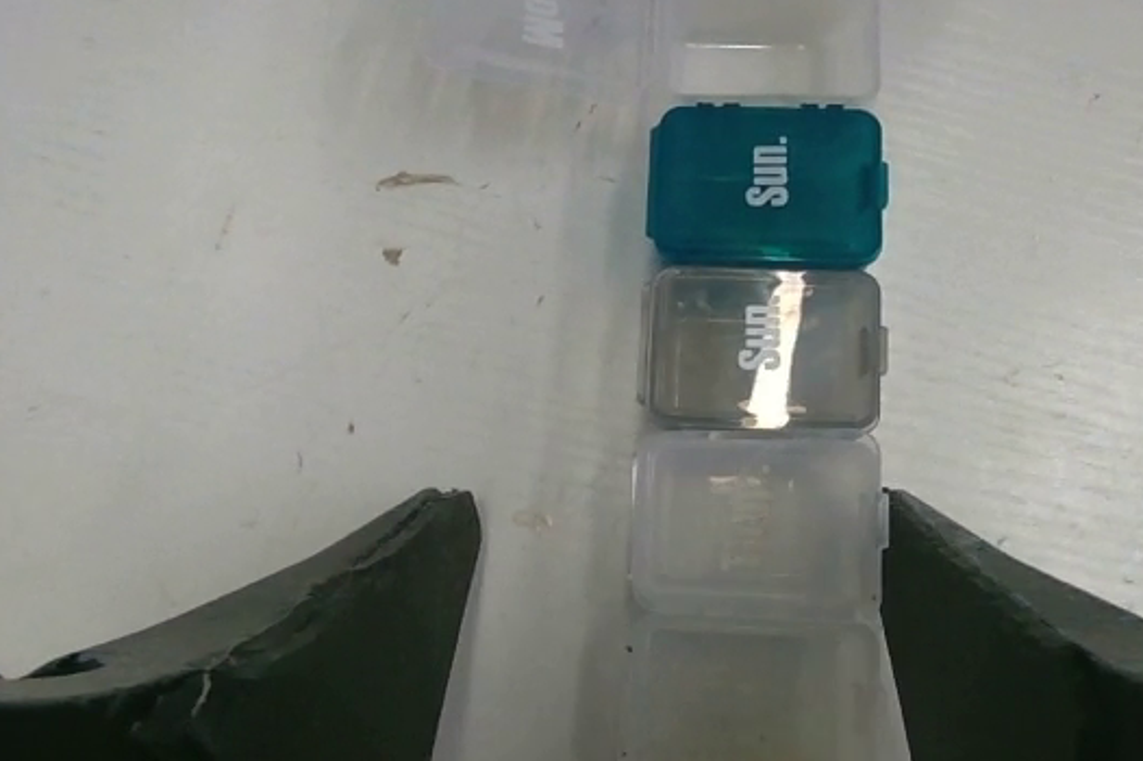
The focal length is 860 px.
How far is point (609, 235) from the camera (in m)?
0.169
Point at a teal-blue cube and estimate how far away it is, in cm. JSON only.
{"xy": [750, 183], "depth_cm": 14.4}
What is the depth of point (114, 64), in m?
0.182
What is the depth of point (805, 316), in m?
0.140
